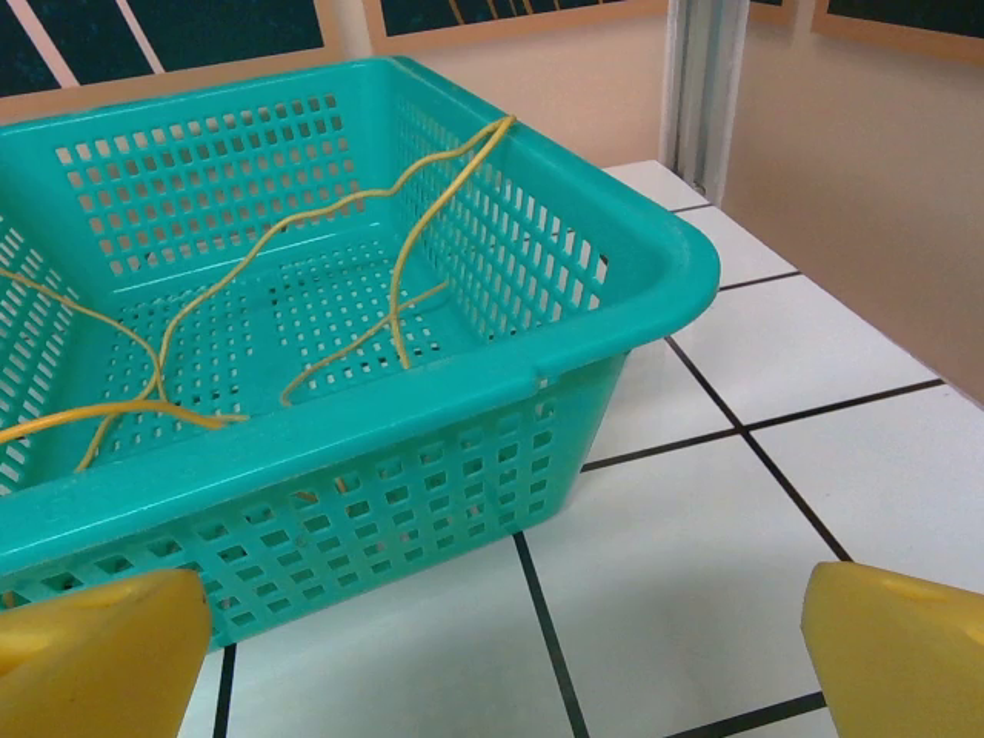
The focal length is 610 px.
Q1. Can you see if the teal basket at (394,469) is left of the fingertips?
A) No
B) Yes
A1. B)

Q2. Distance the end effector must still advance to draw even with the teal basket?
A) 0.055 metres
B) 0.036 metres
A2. A)

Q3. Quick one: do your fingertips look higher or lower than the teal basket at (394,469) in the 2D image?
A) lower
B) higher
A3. A)

